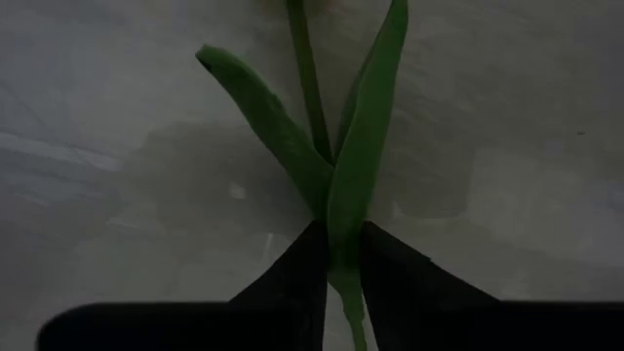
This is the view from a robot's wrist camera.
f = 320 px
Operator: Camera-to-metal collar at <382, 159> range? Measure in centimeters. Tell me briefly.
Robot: There isn't a metal collar in this view.
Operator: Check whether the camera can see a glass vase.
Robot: No
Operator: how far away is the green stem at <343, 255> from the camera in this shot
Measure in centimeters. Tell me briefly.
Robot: The depth of the green stem at <343, 255> is 10.7 cm.
